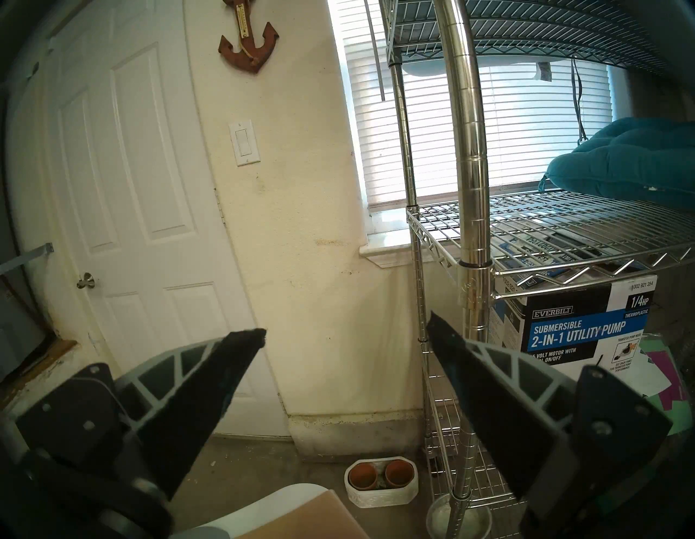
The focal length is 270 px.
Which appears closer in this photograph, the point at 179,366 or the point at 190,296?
the point at 179,366

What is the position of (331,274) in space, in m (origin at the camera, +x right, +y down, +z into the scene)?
(-0.038, 0.029, 0.786)

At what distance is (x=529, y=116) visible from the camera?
2.173ft

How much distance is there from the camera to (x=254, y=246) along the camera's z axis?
788 mm

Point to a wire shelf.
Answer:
[526, 233]

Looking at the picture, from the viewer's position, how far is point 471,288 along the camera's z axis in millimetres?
227

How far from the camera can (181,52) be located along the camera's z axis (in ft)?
2.112

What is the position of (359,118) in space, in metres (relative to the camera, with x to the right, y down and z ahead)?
(0.041, -0.401, 0.702)

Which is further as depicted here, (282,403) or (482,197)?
(282,403)

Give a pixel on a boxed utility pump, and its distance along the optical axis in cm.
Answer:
(579,335), 28.0 cm

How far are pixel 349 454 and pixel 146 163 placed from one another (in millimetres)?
1295

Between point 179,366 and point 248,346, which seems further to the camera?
point 248,346

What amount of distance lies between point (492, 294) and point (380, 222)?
0.577 m

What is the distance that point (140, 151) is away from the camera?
29.93 inches

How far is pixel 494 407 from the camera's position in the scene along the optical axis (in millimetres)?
71

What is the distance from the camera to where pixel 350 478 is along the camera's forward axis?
82.7 centimetres

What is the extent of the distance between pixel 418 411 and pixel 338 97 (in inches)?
40.82

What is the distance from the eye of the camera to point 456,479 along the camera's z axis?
1.093ft

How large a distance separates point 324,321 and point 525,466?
80.4 cm
